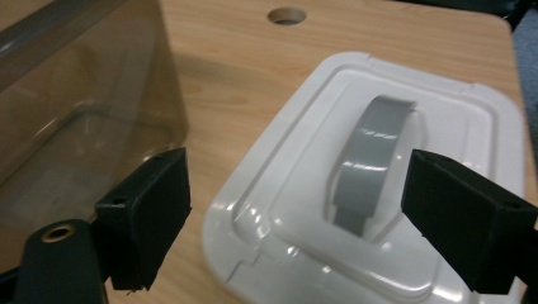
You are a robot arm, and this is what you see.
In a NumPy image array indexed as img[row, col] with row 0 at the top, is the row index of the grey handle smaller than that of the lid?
yes

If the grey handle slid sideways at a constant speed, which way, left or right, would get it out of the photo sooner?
right

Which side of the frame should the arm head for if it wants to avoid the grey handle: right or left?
left

